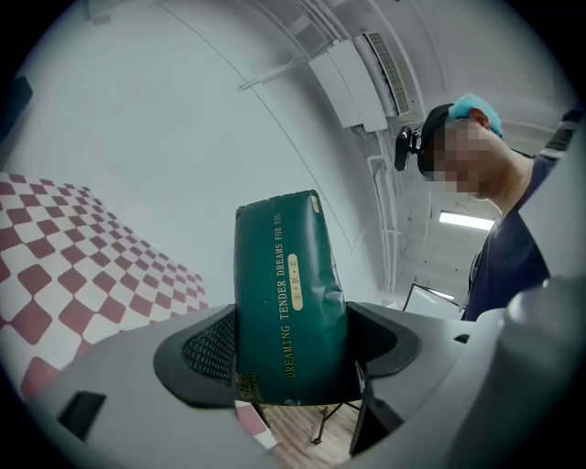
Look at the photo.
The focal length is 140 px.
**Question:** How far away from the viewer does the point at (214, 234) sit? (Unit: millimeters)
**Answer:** It's 913 millimeters away.

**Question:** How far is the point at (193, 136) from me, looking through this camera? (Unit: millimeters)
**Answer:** The point at (193, 136) sits about 682 millimeters away.

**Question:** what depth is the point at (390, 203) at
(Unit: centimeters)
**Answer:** 174.1 centimeters.

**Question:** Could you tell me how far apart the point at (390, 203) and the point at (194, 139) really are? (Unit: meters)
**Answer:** Looks like 2.332 meters.

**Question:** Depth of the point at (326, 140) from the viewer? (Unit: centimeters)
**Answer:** It's 147.4 centimeters away.

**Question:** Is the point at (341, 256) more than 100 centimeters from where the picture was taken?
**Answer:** yes

